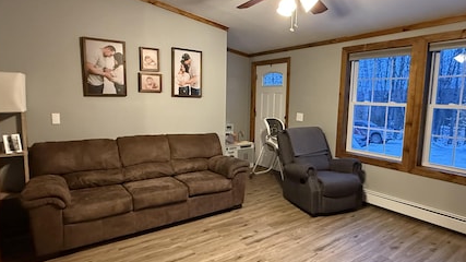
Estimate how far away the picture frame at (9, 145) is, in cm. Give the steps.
Endpoints: (6, 134), (9, 154)
Physical size ≈ 18.9 cm
Size in the image = √((9 - 6)² + (154 - 134)²) = 20 px
Focal length ≈ 300 px
Distance from the camera = focal length × physical size / size in the image = 300 × 18.9 / 20 = 283.5 cm
